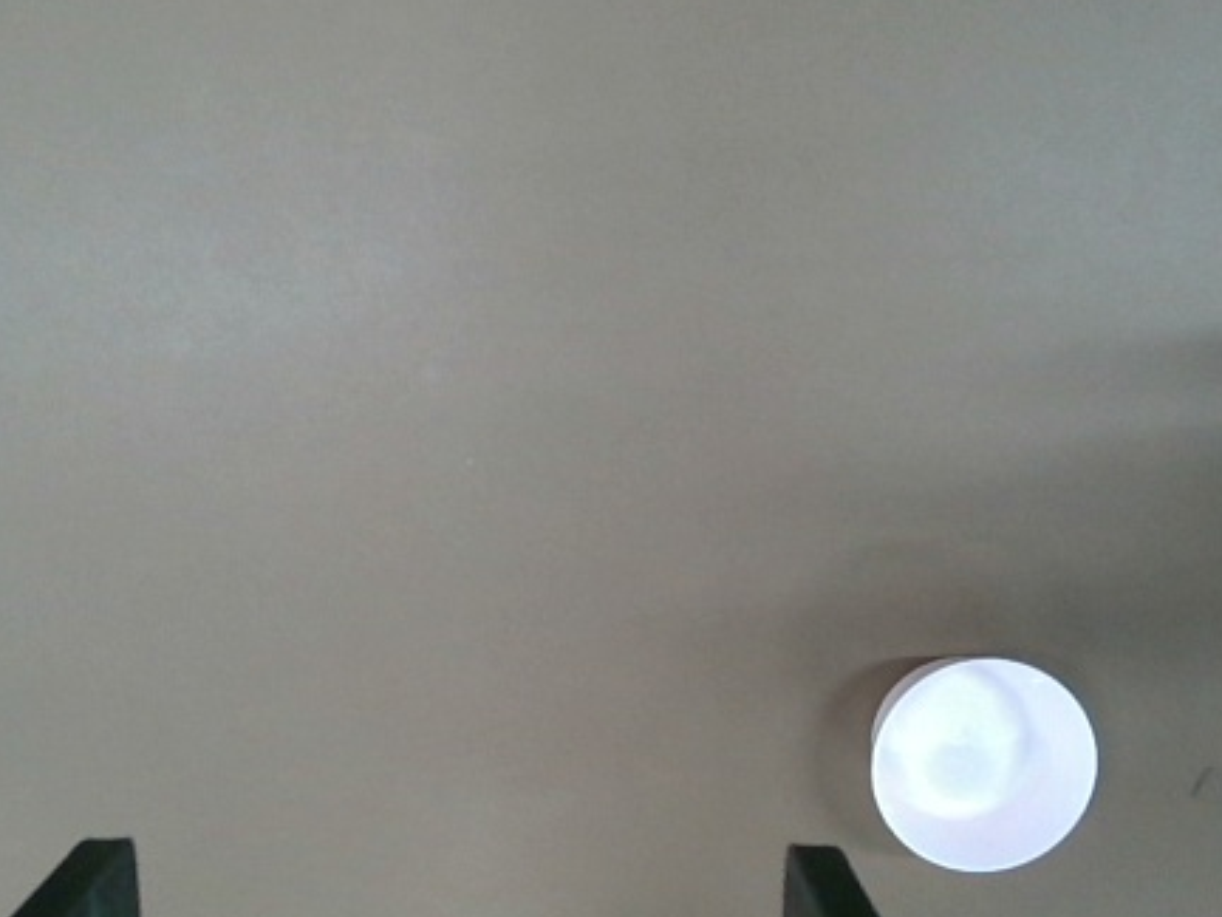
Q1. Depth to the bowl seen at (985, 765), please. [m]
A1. 0.618 m

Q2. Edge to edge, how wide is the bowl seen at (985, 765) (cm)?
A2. 12.2 cm

